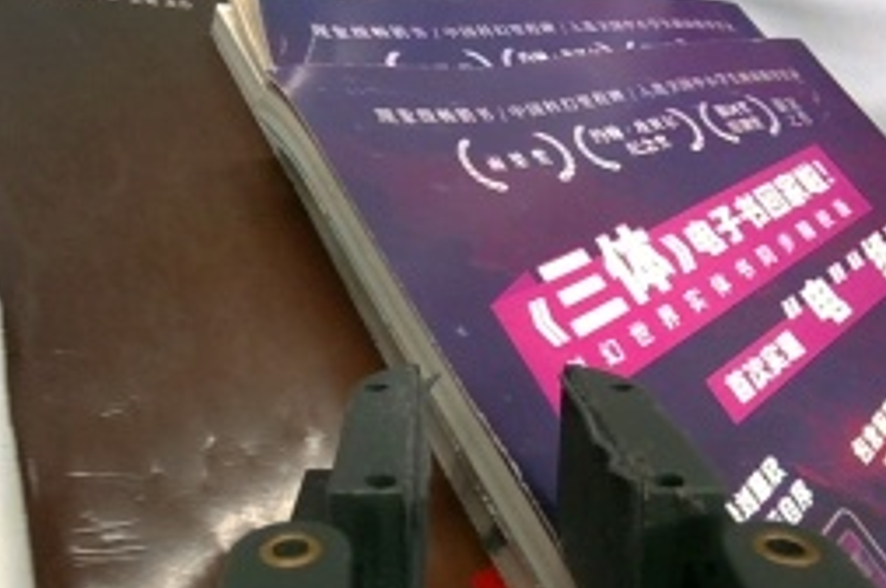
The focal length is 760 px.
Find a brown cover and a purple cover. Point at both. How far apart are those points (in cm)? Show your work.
Brown cover: pixel (148, 306), depth ≈ 13.0 cm
Purple cover: pixel (775, 285), depth ≈ 16.7 cm
Difference across the image ≈ 12.5 cm
Depth difference = 16.7 - 13.0 = 3.7 cm
Straight-line distance = √(difference across the image² + depth difference²) = √(12.5² + 3.7²) = 13.0 cm
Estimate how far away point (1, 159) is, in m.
0.13
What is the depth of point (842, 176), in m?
0.20
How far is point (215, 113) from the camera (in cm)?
15.9
